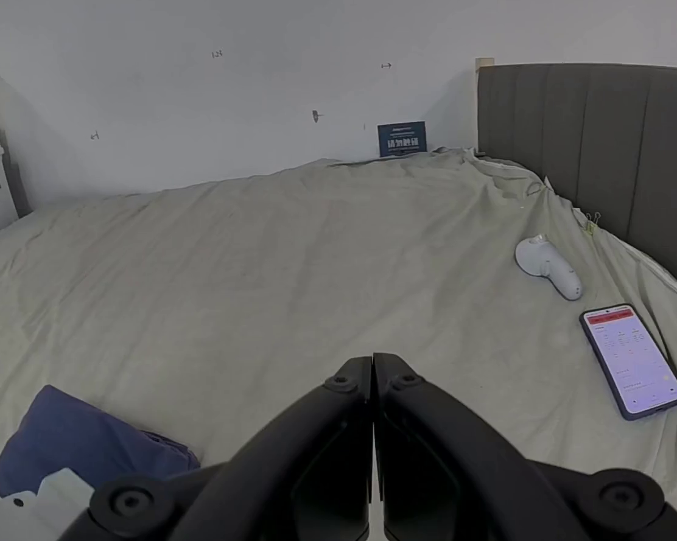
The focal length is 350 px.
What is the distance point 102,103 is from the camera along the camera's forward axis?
1115 millimetres

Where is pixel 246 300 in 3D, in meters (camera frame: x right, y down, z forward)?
(-0.138, 0.048, 0.517)

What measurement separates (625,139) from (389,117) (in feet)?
2.92

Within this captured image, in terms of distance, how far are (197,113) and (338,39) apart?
1.934ft

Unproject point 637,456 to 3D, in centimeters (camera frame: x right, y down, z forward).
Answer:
(25.2, 18.4, 20.4)

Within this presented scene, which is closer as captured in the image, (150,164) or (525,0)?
(525,0)

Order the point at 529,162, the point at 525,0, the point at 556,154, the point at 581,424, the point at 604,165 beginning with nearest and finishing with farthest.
1. the point at 581,424
2. the point at 604,165
3. the point at 556,154
4. the point at 529,162
5. the point at 525,0

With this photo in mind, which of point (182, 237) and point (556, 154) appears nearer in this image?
point (556, 154)

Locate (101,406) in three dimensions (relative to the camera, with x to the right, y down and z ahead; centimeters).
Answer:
(-29.7, 18.1, 35.6)

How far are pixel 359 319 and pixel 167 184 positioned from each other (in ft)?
3.86

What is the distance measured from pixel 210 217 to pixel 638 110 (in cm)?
91.2

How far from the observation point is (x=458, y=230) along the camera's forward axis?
1.902ft

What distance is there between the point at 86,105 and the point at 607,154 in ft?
5.75

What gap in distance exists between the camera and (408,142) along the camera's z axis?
118.6 centimetres

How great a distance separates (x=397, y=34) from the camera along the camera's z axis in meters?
0.99

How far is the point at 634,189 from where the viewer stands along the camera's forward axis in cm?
37.5

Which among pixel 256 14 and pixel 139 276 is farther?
pixel 256 14

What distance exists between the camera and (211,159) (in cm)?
123.2

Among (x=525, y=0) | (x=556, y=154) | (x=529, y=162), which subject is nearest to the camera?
(x=556, y=154)

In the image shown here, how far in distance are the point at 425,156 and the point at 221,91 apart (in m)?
0.78

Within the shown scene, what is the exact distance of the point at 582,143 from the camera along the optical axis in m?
0.48

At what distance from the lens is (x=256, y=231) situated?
0.72 meters

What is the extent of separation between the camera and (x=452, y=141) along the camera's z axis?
1173 millimetres
